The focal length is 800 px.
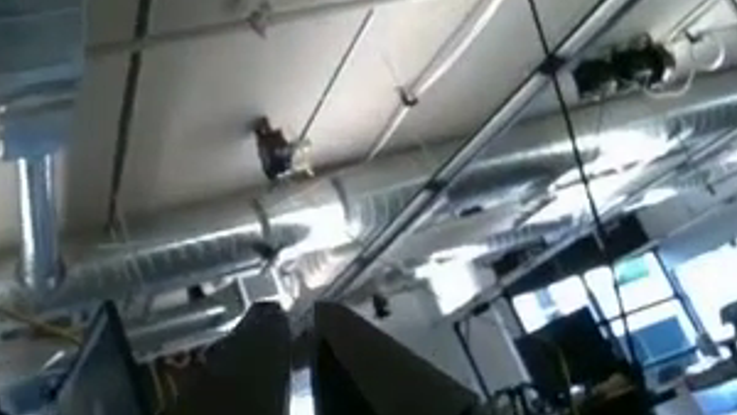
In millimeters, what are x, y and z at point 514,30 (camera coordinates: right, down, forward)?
(786, -983, 4637)

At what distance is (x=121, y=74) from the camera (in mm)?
3437

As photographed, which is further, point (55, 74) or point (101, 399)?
point (55, 74)

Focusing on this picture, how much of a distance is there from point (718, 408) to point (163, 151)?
3.980m

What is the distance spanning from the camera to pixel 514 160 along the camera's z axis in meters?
5.404

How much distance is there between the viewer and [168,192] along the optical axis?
4679 millimetres

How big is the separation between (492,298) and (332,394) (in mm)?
5913

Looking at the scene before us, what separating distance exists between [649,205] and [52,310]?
4.317m

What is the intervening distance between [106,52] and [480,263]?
363.8cm

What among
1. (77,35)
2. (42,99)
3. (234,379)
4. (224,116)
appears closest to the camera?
(234,379)

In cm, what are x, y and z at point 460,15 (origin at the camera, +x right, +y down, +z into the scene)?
(45.5, -99.0, 426.4)

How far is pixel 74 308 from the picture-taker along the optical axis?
494.1cm

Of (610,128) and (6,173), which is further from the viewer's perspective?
(610,128)

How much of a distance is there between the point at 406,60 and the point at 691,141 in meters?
2.566

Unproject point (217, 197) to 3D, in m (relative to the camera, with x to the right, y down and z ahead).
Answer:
(-0.965, -0.061, 4.996)

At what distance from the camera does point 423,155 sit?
217.46 inches

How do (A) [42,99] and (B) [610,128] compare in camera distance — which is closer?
(A) [42,99]

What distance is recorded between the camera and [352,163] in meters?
5.368

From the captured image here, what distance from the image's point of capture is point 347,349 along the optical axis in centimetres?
9.3

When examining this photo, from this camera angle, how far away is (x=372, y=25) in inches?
156.36

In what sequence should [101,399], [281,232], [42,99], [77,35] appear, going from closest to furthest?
[101,399] → [77,35] → [42,99] → [281,232]

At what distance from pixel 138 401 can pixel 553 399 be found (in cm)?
433.9

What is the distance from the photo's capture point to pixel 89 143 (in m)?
3.844
